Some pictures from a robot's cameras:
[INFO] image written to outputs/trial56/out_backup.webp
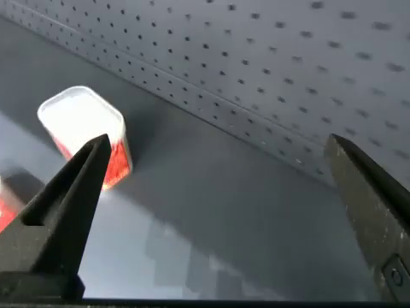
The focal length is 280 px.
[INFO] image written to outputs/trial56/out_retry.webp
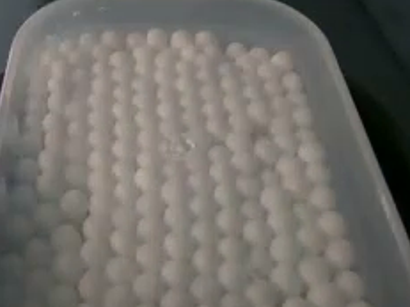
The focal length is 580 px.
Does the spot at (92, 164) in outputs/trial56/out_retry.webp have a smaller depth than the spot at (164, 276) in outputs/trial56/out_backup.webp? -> yes
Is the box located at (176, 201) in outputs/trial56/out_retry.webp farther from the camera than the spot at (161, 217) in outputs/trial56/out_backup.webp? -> no
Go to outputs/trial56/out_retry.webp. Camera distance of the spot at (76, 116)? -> 10.7 cm
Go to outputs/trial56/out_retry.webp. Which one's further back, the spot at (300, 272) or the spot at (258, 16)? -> the spot at (258, 16)
